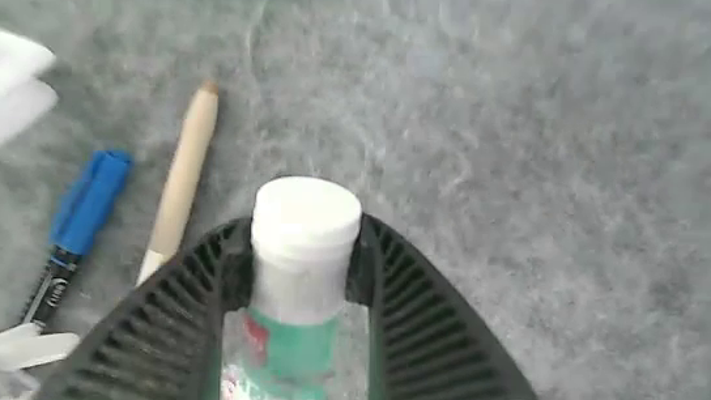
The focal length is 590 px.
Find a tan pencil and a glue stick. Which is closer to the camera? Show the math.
Tan pencil: pixel (199, 120), depth ≈ 22.9 cm
Glue stick: pixel (306, 310), depth ≈ 11.8 cm
Compare the depths: 11.8 < 22.9
Closer to the camera: glue stick
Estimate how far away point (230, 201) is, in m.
0.232
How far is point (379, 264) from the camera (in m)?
0.113
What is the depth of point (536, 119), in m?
0.232
